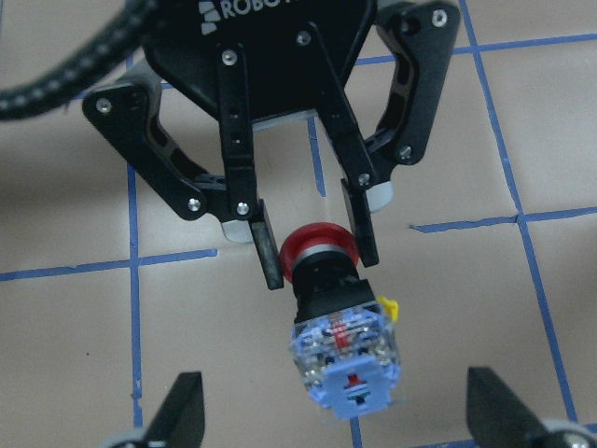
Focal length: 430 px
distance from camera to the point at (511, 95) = 57.7 cm
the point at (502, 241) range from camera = 52.6 cm
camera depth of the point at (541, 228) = 52.9 cm
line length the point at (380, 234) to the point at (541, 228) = 19.7 cm
